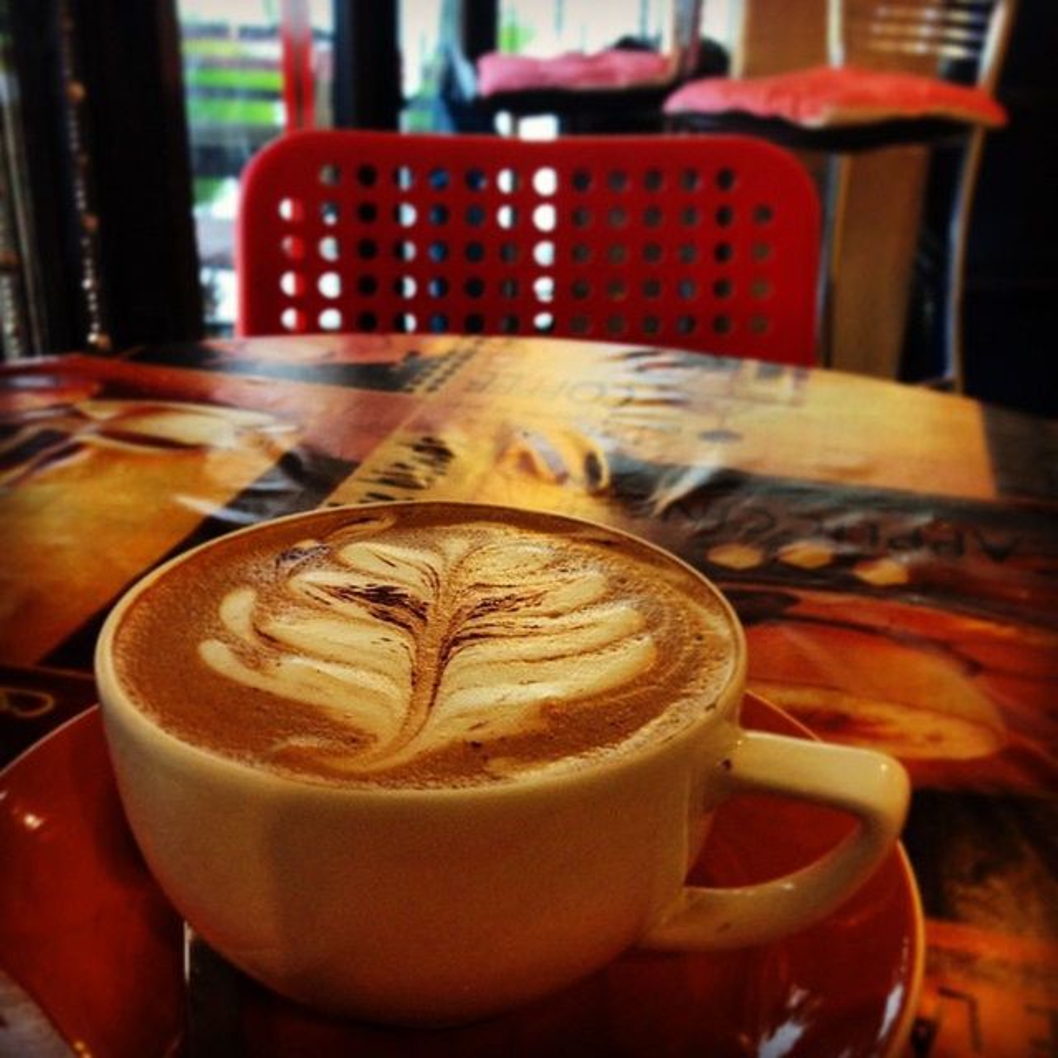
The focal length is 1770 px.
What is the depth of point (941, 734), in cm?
42.4
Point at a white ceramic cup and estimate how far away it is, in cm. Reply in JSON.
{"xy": [480, 855], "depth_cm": 30.7}
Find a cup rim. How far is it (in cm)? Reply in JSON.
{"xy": [402, 792], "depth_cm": 30.5}
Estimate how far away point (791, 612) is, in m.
0.486
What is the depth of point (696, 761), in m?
0.328
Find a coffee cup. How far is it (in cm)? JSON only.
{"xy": [453, 754], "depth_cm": 32.5}
